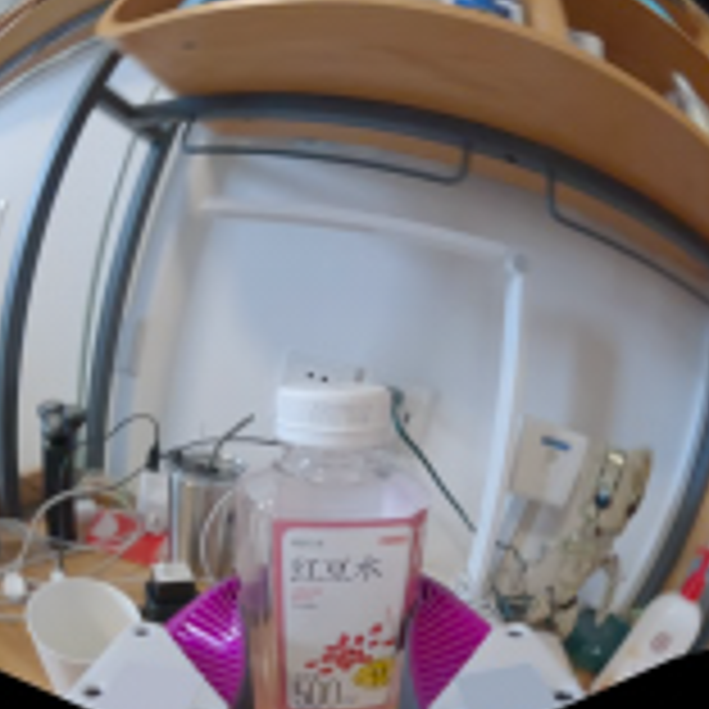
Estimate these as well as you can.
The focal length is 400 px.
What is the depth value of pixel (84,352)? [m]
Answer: Looking through the camera, pixel (84,352) is about 0.461 metres away.
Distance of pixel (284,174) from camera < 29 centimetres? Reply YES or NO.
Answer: NO.
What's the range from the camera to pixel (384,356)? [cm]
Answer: Measured from the camera, pixel (384,356) is 44.5 centimetres away.
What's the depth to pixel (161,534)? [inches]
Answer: The camera is separated from pixel (161,534) by 14.7 inches.
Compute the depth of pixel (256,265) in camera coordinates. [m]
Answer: From where the picture was taken, pixel (256,265) is about 0.459 metres away.
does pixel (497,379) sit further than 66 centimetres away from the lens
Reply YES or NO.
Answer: NO.
